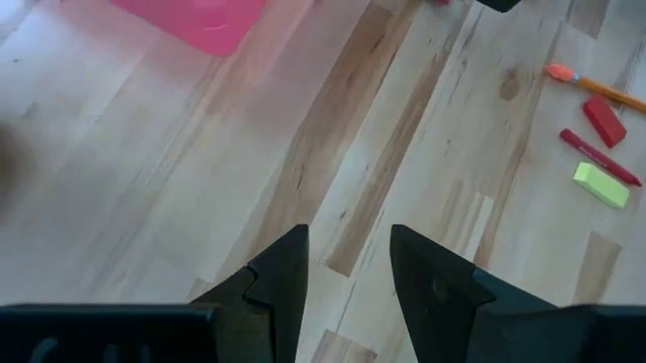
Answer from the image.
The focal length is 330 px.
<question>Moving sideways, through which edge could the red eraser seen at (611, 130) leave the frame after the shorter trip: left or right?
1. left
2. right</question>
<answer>2.</answer>
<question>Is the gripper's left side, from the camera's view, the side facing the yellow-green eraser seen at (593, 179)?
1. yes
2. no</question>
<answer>2.</answer>
